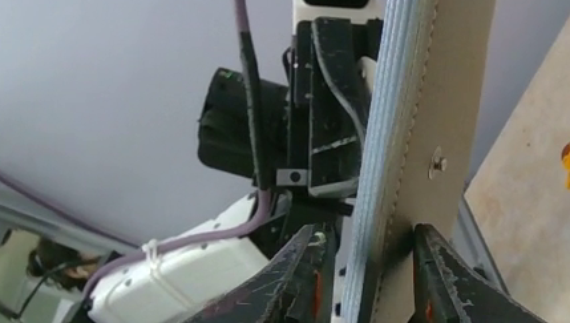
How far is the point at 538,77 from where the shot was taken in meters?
0.65

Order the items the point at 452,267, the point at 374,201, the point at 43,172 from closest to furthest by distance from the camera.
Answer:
1. the point at 452,267
2. the point at 374,201
3. the point at 43,172

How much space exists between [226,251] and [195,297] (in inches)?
2.42

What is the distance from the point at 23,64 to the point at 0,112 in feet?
0.25

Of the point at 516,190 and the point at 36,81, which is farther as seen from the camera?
the point at 36,81

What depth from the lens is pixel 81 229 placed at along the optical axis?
2.810 feet

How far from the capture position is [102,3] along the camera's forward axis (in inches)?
29.15

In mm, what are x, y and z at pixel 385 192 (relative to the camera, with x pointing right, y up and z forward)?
(24, -7, 134)

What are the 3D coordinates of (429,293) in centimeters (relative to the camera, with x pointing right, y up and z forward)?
(2.7, -2.4, 10.3)

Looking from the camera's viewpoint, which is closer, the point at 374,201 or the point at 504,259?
the point at 374,201

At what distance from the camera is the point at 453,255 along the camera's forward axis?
11.4 cm

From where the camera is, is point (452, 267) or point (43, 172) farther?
point (43, 172)

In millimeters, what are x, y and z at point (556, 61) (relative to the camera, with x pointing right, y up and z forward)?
(313, 116, 623)

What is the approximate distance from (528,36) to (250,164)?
45.7cm

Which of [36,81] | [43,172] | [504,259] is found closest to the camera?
[504,259]

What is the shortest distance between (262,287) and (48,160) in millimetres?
798

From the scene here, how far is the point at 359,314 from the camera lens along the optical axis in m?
0.14

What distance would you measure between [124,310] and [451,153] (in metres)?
0.43

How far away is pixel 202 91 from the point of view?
77.0cm

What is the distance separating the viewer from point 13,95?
80.4cm

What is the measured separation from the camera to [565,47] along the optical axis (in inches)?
24.20

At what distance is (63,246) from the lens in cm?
88.3

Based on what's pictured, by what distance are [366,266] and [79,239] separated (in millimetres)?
784
